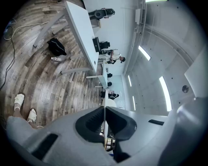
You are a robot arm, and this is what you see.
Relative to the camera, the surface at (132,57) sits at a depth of 3.49m.
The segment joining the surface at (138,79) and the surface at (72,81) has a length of 4.95m.
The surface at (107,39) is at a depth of 2.77m.
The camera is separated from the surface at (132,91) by 4.77m.
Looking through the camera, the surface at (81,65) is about 1.56m away.
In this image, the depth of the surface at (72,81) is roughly 1.16m.
